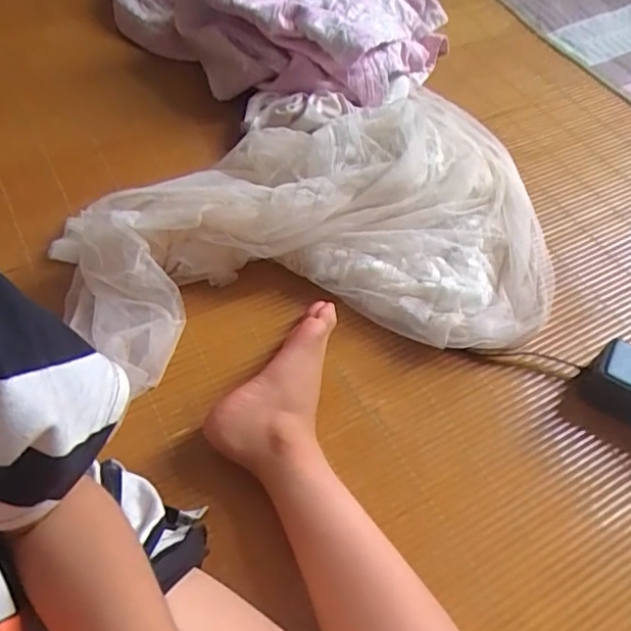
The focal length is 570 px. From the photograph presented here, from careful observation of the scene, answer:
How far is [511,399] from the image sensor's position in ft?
1.87

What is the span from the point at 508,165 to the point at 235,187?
1.212 ft

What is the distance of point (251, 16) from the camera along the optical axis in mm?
768

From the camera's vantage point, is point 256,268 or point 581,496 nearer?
point 581,496

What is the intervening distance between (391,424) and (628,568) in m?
0.23

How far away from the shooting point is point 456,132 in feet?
2.43

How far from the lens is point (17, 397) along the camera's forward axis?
20.5 centimetres

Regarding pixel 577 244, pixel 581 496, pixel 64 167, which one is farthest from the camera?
pixel 64 167

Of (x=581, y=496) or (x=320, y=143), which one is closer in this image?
(x=581, y=496)

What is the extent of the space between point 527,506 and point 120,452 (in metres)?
0.37

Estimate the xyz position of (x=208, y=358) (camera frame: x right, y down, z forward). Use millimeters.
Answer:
(-109, 44, 577)

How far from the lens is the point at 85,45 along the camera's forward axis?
0.95 metres

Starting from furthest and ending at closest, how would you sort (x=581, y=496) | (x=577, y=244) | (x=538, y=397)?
(x=577, y=244) → (x=538, y=397) → (x=581, y=496)

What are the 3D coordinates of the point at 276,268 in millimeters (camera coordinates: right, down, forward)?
(-44, -53, 635)

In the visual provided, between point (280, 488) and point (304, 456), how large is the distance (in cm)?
3.3

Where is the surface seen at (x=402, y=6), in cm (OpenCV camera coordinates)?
(16.4, -58.1, 106.6)

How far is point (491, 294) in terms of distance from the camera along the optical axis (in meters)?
0.61

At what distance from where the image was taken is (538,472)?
0.53m

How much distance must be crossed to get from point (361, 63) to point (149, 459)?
0.61m

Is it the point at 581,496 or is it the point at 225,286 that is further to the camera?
the point at 225,286

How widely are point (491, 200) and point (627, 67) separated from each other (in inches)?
19.24

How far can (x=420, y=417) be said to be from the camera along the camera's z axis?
54.9 cm

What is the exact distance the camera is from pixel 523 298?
0.62 meters
